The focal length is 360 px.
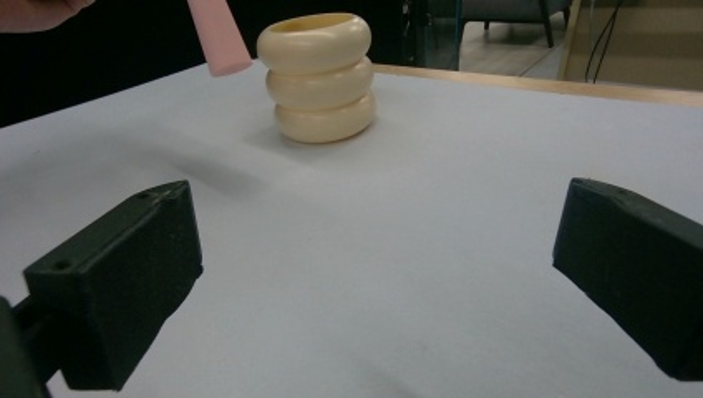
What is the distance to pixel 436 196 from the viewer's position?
0.828 feet

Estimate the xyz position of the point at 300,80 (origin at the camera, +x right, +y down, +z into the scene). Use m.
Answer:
(-0.042, -0.100, 0.306)

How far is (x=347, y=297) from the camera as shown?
7.44 inches

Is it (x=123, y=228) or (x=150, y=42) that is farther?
(x=150, y=42)

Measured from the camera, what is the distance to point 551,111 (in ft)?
1.13

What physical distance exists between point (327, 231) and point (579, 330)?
145 millimetres

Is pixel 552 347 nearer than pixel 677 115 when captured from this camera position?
Yes

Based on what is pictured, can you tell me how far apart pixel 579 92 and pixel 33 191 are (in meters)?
0.58

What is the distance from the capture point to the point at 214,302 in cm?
19.7

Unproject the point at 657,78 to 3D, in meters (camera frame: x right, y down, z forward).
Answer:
(1.037, -0.406, 1.210)

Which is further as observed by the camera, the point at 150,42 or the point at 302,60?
the point at 150,42

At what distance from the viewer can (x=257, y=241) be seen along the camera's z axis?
0.774 ft

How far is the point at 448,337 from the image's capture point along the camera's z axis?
0.16 m

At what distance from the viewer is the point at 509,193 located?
246 mm

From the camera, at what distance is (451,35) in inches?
76.21

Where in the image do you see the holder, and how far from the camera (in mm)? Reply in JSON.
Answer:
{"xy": [320, 78], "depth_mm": 305}

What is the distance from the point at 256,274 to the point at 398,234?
0.292 feet

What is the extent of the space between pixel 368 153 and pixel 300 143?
0.240 ft
